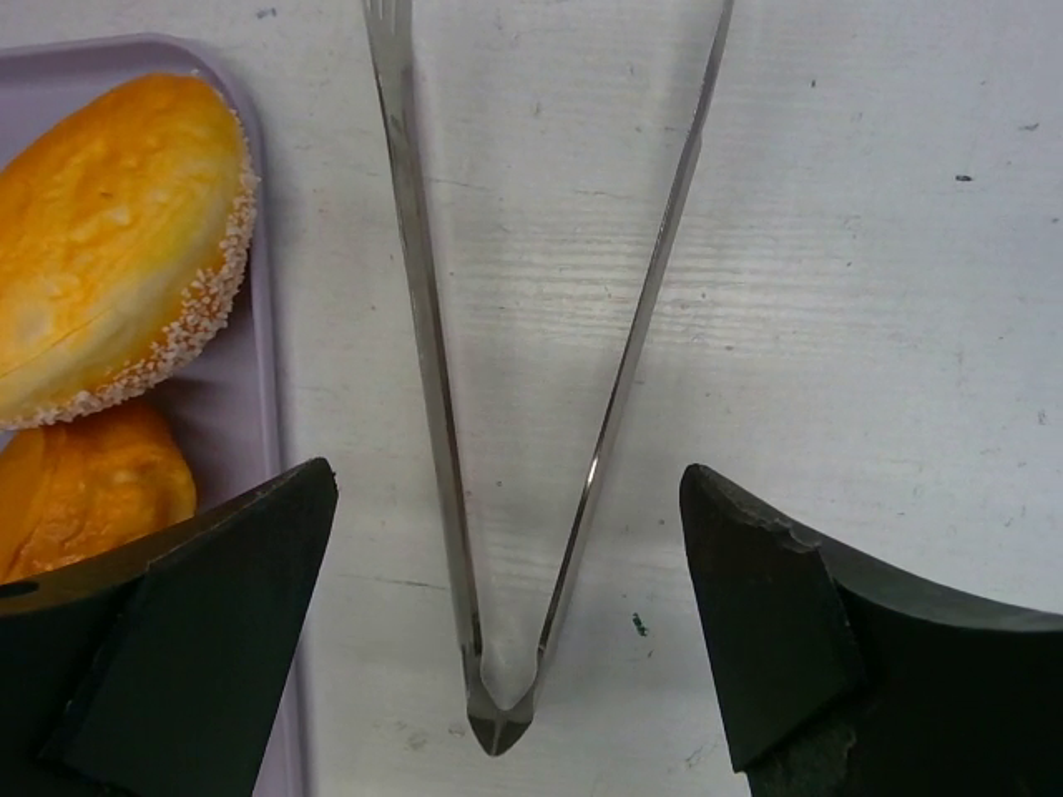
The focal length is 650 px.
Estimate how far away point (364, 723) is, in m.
0.227
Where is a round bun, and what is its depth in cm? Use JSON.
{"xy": [127, 206], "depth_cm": 16.5}
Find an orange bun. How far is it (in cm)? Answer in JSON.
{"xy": [97, 482], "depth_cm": 16.8}
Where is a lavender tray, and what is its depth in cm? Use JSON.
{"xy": [220, 405], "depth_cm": 22.2}
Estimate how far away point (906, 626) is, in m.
0.062
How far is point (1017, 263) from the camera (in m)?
0.187
